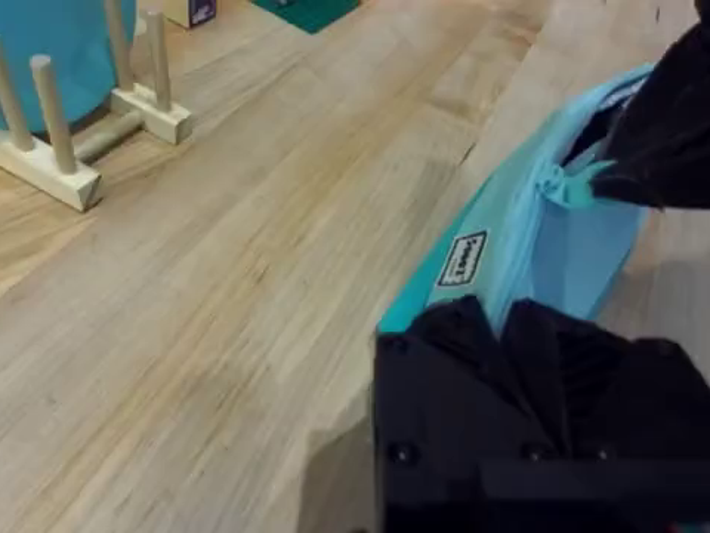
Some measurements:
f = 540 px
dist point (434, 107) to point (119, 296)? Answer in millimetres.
distance from point (434, 107) to point (119, 296) is roughly 252 millimetres
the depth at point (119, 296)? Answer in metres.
The camera is separated from point (119, 296) by 0.240 metres.
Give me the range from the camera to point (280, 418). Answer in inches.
Point (280, 418) appears at a camera distance of 8.7 inches.
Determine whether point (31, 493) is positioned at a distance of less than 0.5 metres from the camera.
Yes.
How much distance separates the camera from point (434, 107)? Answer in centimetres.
Point (434, 107) has a depth from the camera of 38.6 centimetres.
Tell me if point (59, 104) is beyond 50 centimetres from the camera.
No.
